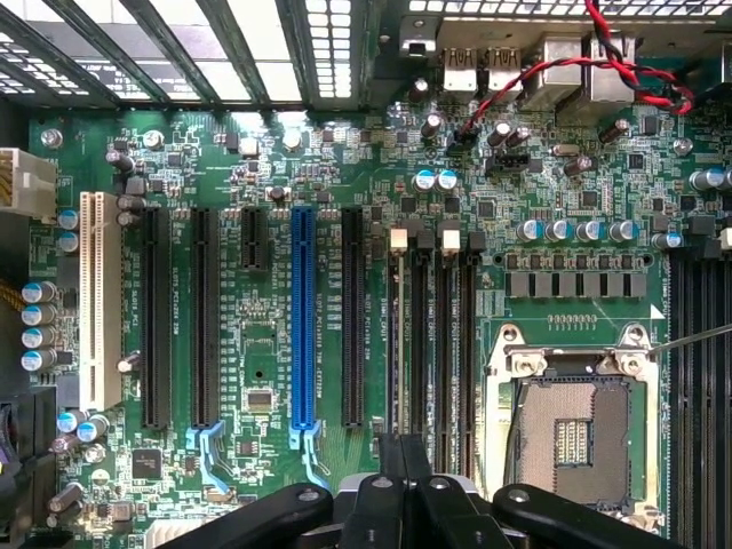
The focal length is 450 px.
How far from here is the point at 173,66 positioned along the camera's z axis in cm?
15.9

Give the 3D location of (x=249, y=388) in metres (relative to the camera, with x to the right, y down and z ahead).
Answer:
(-0.049, 0.046, 0.191)

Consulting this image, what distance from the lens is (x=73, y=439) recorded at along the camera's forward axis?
0.18 meters

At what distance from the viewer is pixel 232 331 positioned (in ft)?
0.63

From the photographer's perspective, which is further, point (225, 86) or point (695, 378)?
point (695, 378)

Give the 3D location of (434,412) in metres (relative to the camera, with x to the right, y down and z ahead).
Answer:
(0.030, 0.057, 0.193)

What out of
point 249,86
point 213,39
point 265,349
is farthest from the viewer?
point 265,349

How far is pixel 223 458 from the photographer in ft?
0.62

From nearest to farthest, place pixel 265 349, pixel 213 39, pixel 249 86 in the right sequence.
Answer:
pixel 213 39
pixel 249 86
pixel 265 349

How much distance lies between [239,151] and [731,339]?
0.752 feet

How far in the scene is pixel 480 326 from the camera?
0.20m

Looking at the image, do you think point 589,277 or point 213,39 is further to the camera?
point 589,277

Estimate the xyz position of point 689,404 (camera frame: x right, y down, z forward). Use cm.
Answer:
(14.2, 5.4, 19.5)

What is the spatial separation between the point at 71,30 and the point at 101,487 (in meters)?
0.17

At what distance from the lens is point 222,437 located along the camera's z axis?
19.1 centimetres

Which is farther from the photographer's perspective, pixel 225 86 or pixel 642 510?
pixel 642 510

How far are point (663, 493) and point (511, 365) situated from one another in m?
0.09

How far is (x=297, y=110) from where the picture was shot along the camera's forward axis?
192mm

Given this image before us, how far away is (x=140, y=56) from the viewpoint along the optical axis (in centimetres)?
15.1

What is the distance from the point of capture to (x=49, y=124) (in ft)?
0.61

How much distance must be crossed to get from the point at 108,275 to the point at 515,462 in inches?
7.33

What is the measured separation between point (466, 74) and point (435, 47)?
0.053 ft

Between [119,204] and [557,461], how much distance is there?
213mm
